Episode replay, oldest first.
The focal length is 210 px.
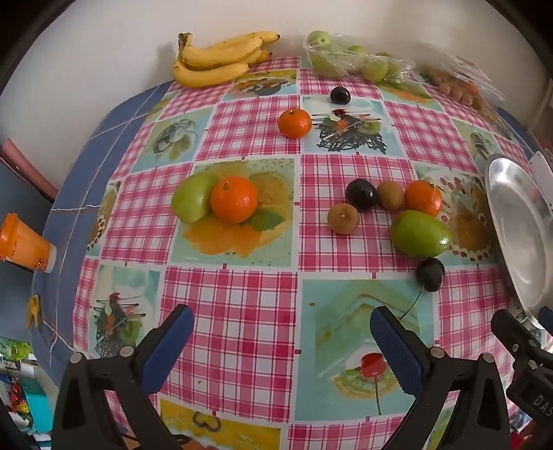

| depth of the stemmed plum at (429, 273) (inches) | 5.3 |
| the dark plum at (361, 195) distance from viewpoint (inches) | 6.4 |
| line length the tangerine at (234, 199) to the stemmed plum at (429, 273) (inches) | 6.6 |
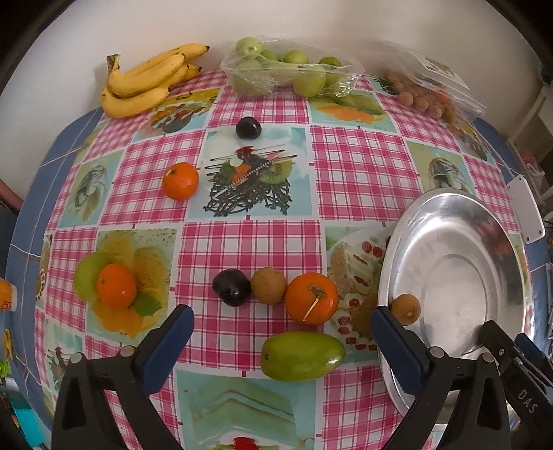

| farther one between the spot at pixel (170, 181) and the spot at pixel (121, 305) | spot at pixel (170, 181) |
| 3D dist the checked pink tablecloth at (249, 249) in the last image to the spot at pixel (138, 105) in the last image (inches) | 12.5 |
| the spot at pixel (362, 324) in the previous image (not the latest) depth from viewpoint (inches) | 5.7 |
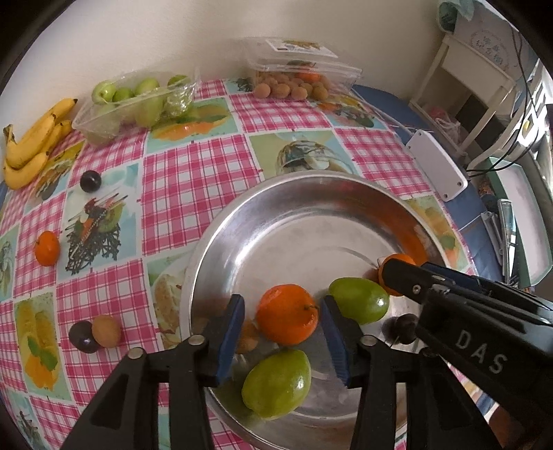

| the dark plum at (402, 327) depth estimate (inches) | 5.9 |
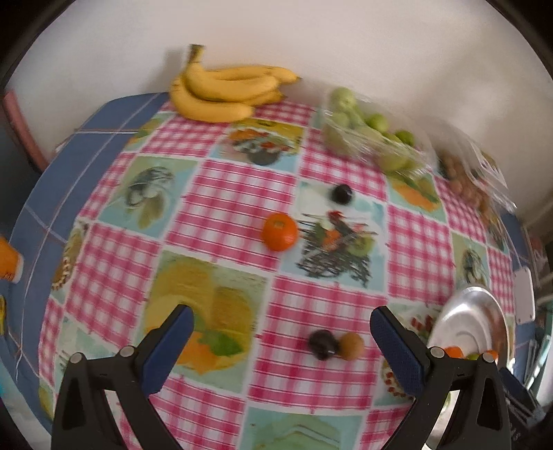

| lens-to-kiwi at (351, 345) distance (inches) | 6.4 |
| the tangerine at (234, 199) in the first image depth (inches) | 6.5 |
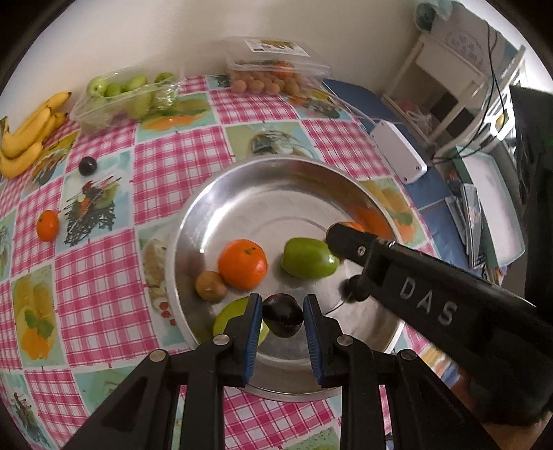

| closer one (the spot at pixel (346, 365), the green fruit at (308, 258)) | spot at pixel (346, 365) |
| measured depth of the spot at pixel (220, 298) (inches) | 6.5 |
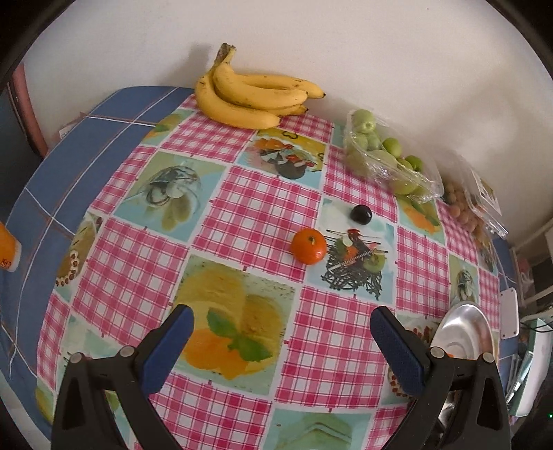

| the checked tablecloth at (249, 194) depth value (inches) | 9.9 |
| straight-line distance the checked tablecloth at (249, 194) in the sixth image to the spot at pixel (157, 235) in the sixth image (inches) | 4.7 |
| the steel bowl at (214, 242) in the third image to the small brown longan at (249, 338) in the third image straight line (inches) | 2.7 |
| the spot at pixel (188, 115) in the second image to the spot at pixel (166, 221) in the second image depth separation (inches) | 2.0 |
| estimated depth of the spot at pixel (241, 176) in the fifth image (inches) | 7.9 |
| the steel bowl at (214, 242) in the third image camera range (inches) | 5.5 |
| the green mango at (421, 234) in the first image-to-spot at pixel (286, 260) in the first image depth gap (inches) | 1.5 |
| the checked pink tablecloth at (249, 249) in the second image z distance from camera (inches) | 6.9 |
